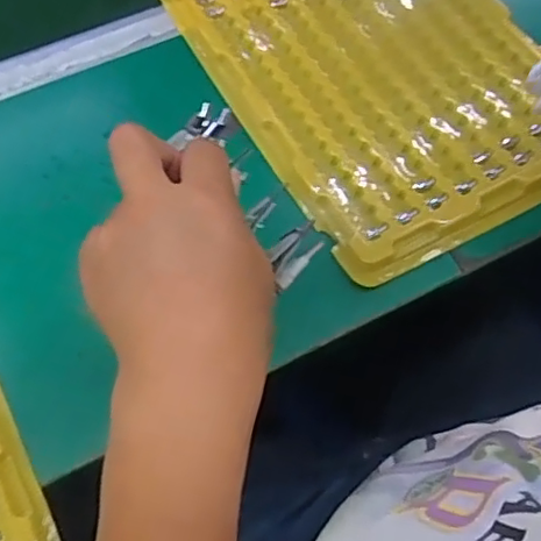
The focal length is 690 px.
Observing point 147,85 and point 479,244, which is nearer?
point 479,244

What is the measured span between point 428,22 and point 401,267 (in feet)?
0.804

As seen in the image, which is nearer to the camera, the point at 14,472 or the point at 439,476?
the point at 439,476

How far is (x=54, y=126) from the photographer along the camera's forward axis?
54.4 cm

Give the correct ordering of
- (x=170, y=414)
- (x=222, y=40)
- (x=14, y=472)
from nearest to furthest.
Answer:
(x=170, y=414)
(x=14, y=472)
(x=222, y=40)

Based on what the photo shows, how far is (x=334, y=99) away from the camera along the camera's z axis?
0.560 meters

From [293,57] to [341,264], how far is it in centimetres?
19.6

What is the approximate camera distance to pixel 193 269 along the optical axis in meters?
0.265

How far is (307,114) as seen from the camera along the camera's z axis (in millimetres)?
551

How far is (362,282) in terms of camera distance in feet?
1.629

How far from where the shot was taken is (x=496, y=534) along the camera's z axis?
9.70 inches

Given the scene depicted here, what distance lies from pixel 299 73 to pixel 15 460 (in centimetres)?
36.1

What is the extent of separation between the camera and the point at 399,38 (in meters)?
0.591

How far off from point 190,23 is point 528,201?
0.313 m

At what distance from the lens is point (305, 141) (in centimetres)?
54.4

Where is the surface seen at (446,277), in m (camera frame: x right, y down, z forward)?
(0.127, 0.004, 0.511)

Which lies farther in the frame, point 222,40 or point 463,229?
point 222,40

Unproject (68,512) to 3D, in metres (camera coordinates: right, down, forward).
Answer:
(-0.154, 0.183, 0.534)

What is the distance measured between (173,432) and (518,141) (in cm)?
40.0

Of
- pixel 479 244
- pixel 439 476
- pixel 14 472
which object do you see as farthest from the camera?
pixel 479 244

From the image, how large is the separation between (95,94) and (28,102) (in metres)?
0.055

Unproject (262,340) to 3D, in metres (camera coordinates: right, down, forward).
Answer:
(-0.003, 0.027, 0.278)

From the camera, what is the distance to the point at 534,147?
547 millimetres
